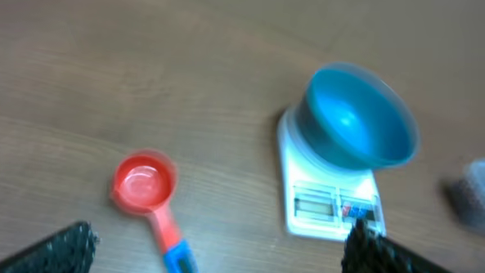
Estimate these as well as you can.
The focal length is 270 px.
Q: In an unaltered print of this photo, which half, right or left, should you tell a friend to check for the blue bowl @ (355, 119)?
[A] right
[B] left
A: A
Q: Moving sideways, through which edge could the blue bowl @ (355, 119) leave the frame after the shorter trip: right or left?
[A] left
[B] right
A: B
